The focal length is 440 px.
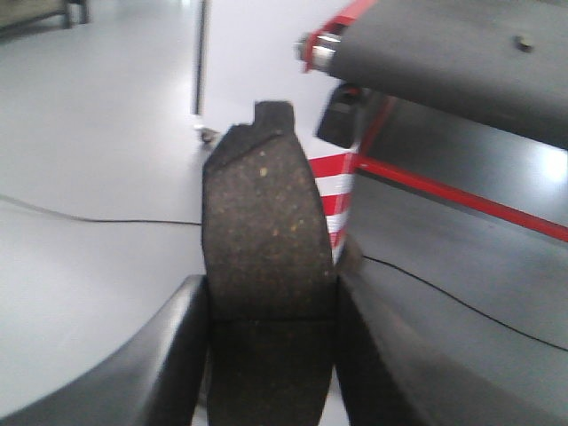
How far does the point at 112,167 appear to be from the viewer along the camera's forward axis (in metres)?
1.832

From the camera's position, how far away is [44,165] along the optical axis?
1.794 m

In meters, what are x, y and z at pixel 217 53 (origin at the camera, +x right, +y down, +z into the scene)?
(-0.212, -0.547, 1.704)

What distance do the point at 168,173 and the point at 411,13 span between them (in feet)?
3.698

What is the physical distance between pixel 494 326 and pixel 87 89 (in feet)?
7.039

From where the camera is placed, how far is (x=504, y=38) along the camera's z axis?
1.070 metres

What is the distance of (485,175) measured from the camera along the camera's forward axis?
6.915 ft

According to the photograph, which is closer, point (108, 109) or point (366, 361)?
point (366, 361)

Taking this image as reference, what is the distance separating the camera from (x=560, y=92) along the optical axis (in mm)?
875

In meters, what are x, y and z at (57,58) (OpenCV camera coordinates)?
(-1.240, -0.787, 2.545)

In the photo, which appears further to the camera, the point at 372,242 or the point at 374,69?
the point at 372,242

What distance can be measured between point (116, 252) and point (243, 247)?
4.846ft

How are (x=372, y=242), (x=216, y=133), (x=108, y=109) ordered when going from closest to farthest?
(x=372, y=242) < (x=216, y=133) < (x=108, y=109)

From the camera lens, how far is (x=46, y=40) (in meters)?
2.715

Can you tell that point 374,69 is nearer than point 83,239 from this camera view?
Yes

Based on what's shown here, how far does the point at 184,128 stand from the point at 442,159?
1.279 m

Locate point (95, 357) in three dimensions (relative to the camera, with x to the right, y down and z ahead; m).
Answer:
(-0.474, 0.437, 1.182)

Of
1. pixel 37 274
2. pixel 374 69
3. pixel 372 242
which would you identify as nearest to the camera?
pixel 374 69

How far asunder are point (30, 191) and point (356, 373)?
1824mm

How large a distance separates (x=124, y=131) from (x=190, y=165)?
0.395 m

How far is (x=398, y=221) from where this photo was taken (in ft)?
5.908

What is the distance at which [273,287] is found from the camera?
0.381ft

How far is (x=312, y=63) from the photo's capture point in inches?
39.61
